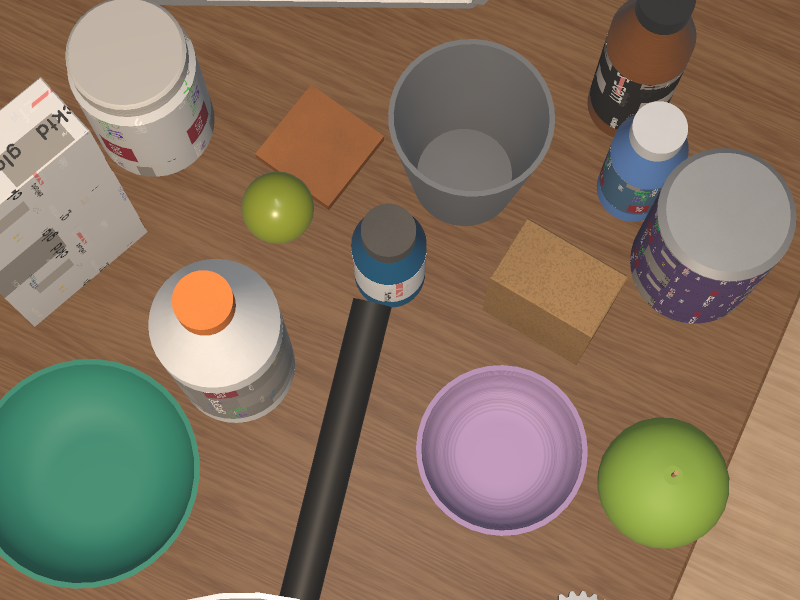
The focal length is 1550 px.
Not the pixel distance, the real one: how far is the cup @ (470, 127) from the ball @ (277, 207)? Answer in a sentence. The direct distance between the cup @ (470, 127) and the ball @ (277, 207) works out to 5.3 inches.
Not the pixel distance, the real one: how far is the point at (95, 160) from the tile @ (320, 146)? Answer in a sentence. The direct distance between the point at (95, 160) and the tile @ (320, 146) works out to 7.2 inches.
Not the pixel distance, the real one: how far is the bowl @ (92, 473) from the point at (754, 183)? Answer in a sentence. The direct distance between the bowl @ (92, 473) and the point at (754, 183) works out to 16.0 inches.
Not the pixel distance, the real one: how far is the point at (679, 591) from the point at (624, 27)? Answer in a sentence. The direct distance between the point at (679, 591) and the point at (624, 27) works out to 39.5 inches.
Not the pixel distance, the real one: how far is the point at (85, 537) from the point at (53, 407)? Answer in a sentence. The direct distance between the point at (85, 537) and the point at (53, 407) works out to 3.0 inches.
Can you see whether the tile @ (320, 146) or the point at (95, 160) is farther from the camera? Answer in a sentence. In this photo, of the tile @ (320, 146) and the point at (95, 160), the more distant one is the tile @ (320, 146).
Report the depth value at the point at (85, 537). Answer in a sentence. Along the camera's viewing axis, the point at (85, 537) is 34.9 inches out.
